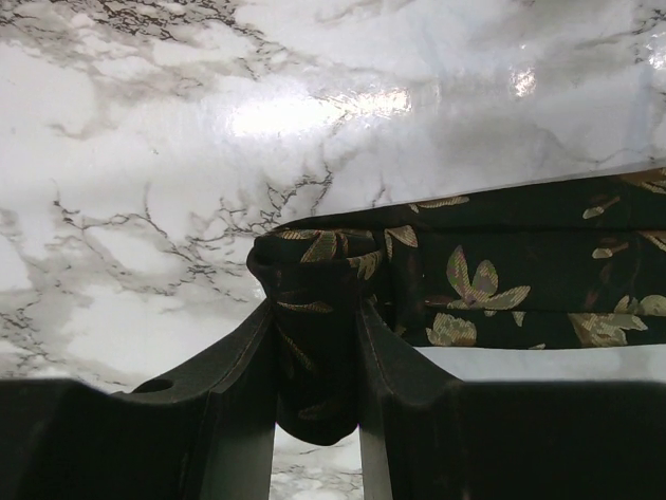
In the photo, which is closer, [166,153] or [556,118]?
[556,118]

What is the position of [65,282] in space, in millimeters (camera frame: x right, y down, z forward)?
(-149, 18, 228)

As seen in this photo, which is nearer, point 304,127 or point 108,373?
point 304,127

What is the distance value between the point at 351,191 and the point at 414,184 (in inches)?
1.08

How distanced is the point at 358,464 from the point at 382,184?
0.150 metres

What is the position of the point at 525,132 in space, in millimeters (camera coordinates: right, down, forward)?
(76, -46, 163)

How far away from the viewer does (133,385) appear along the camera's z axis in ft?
0.781

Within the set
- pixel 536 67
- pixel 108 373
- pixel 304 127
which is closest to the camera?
pixel 536 67

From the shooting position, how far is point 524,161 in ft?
0.542

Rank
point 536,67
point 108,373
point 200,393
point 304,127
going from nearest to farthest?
point 200,393 < point 536,67 < point 304,127 < point 108,373

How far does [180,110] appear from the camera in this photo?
7.44 inches

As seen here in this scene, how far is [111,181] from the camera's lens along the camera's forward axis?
0.206 meters

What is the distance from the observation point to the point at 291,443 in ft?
0.741

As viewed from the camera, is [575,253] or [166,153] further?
[166,153]

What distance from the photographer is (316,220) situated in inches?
7.40

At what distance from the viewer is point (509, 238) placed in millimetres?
165

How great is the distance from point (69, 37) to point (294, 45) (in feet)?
0.355

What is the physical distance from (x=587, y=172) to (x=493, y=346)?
0.263 ft

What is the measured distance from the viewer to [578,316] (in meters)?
0.165

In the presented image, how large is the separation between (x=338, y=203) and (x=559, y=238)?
91 millimetres

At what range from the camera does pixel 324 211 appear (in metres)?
0.188

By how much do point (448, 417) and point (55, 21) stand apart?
0.239 m

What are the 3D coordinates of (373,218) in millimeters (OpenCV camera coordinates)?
(18, -14, 180)
